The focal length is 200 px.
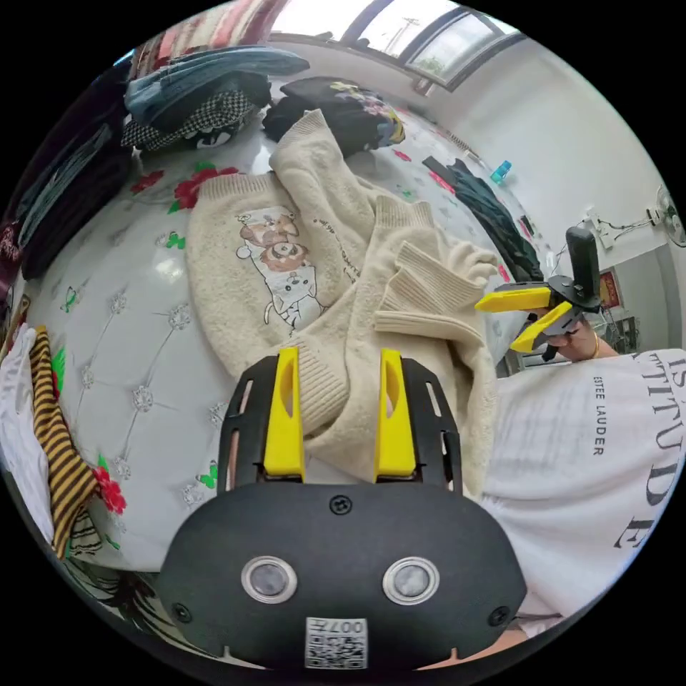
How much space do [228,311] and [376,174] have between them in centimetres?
49.2

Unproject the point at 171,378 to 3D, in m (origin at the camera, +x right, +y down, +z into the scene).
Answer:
(-0.220, 0.037, 0.199)

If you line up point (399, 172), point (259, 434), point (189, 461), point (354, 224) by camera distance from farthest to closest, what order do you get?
1. point (399, 172)
2. point (354, 224)
3. point (189, 461)
4. point (259, 434)

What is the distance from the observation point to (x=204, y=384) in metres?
0.21

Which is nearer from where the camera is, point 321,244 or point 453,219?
point 321,244

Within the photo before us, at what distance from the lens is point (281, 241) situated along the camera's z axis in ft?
0.84

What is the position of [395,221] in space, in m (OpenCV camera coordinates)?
(0.090, -0.224, 0.306)

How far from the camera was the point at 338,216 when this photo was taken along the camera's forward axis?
0.30 meters

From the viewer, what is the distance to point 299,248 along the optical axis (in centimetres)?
26.0

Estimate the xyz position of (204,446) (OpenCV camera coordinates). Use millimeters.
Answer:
(-174, 121, 198)

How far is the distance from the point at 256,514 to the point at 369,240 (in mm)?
350

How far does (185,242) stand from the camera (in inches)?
9.07

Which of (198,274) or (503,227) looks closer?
(198,274)

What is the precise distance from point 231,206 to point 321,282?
0.20 metres

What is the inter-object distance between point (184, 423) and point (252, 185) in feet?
1.22

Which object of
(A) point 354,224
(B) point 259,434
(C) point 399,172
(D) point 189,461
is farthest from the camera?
(C) point 399,172

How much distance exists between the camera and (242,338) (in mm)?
225

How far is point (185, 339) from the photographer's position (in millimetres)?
214

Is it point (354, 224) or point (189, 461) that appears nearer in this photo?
point (189, 461)

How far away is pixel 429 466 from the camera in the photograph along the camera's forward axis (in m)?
0.06

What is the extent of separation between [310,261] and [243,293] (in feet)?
0.32

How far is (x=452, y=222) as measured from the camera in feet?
1.56

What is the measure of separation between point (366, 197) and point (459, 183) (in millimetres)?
652
